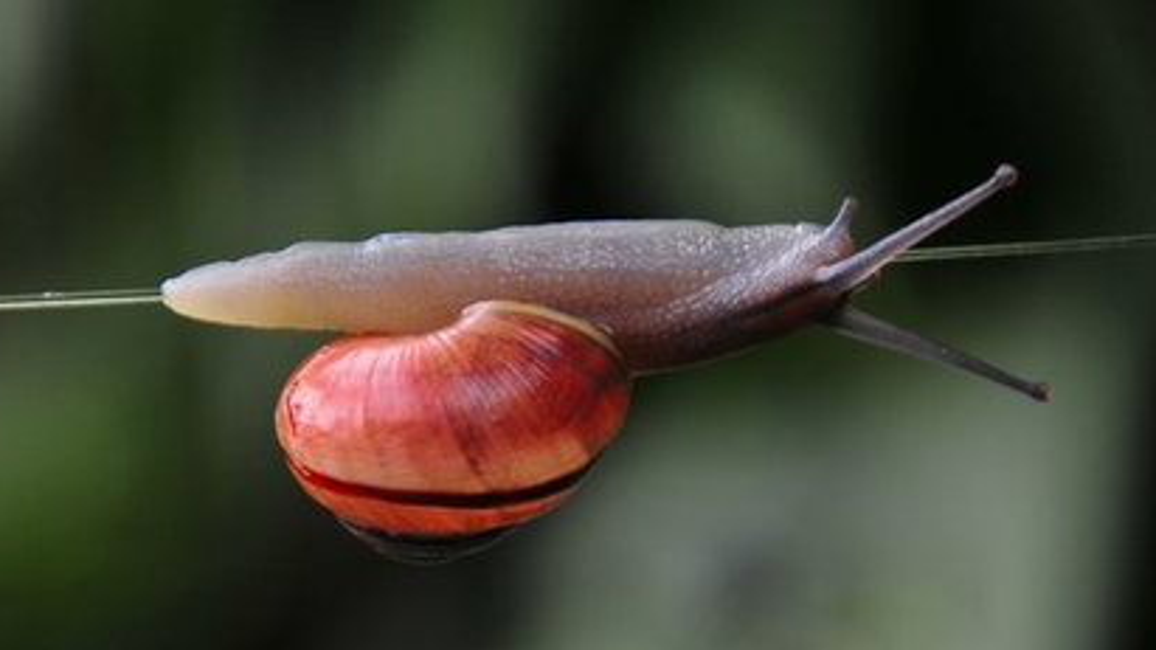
Prompt: I need the length of the red and orange shell @ (x=451, y=426). I need it in cm. Number only.
Response: 2.0

